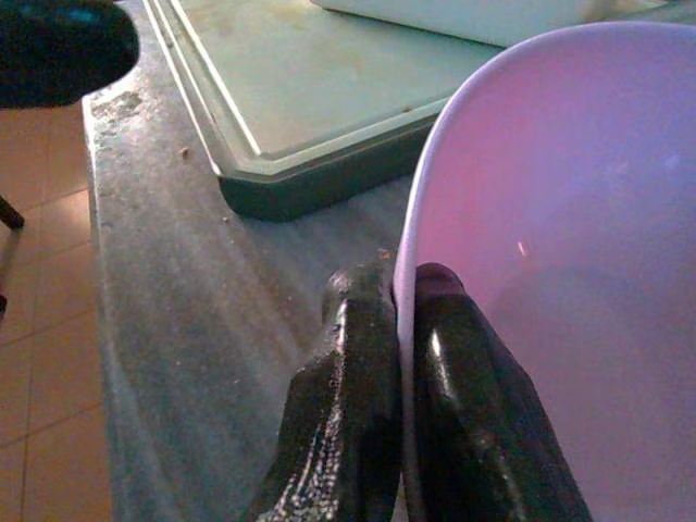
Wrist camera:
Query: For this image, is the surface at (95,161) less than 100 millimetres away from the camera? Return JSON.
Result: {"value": false}
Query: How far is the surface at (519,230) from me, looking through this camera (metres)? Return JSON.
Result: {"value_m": 0.136}
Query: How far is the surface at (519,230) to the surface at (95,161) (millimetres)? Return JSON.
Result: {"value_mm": 243}
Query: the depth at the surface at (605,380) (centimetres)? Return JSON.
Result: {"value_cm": 13.8}
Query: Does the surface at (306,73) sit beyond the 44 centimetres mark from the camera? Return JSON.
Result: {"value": false}
